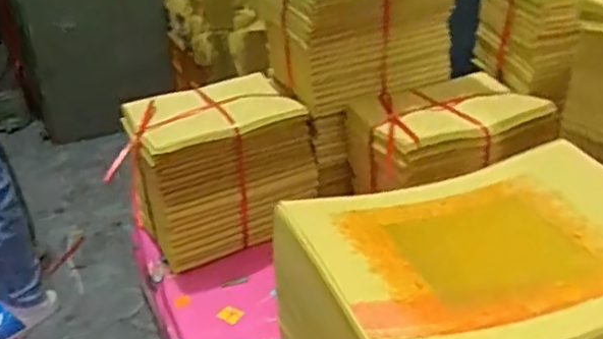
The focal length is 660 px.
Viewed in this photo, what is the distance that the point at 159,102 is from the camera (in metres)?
0.664

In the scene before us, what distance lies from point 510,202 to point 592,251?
6.4 cm

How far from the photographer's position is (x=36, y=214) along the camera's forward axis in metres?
2.035

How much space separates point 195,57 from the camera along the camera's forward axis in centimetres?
216.5

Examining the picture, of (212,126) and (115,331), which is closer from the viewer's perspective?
(212,126)

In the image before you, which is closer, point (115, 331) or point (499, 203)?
point (499, 203)

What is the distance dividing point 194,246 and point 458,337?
36.5cm

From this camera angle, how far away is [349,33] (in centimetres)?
60.9

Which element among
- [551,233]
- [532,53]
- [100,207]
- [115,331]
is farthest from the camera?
[100,207]

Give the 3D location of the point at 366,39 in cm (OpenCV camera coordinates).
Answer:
(6.1, -12.3, 62.2)

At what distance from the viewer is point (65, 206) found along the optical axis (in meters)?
2.070

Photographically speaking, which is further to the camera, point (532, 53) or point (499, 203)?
point (532, 53)

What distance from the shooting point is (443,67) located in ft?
2.231

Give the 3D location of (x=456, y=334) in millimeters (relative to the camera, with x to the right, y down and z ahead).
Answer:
(78, 83, 331)

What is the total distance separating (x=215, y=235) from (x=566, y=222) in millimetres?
344

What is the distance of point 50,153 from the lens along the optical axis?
226.9cm

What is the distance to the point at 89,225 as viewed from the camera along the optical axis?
6.494 ft

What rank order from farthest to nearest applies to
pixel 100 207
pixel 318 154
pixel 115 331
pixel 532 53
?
pixel 100 207 > pixel 115 331 > pixel 318 154 > pixel 532 53

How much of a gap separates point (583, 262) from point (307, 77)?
1.041 ft

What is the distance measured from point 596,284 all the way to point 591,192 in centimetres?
8.6

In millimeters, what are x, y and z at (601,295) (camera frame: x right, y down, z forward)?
(165, 69, 362)

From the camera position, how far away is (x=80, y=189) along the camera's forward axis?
209.8cm

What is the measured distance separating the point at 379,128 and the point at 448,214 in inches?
7.58
